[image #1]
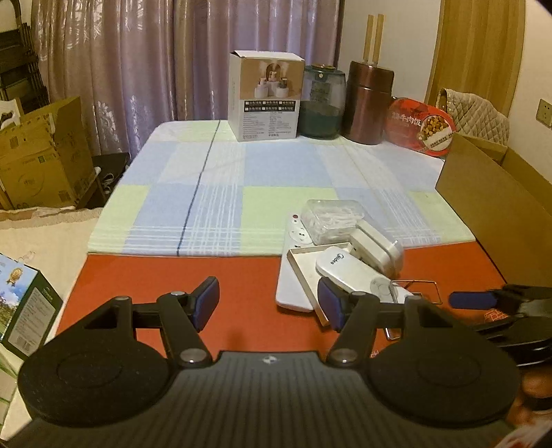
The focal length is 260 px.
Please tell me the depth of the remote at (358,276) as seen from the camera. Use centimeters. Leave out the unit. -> 24.1
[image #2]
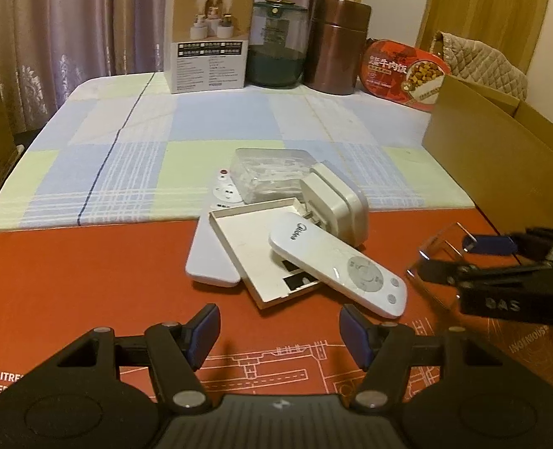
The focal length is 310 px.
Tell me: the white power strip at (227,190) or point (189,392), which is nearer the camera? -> point (189,392)
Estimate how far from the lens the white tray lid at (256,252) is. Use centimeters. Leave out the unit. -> 23.6
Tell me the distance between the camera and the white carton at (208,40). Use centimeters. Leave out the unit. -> 43.6
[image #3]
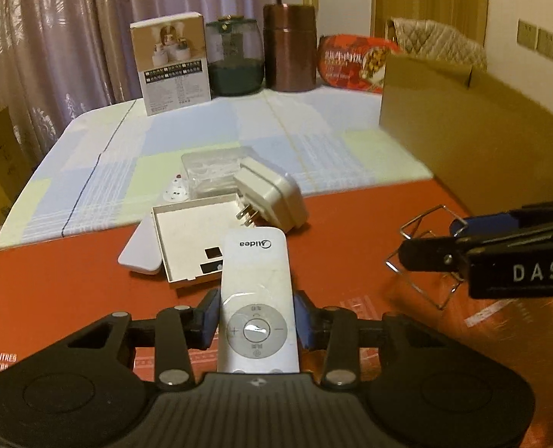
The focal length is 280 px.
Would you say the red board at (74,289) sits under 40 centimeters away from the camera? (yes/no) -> yes
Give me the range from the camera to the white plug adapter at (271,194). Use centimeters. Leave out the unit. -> 22.2
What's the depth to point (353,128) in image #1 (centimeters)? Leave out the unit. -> 56.8
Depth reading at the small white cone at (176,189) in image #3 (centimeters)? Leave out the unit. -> 29.0
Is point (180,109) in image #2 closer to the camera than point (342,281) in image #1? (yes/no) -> no
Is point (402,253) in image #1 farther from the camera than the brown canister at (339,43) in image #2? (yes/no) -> no
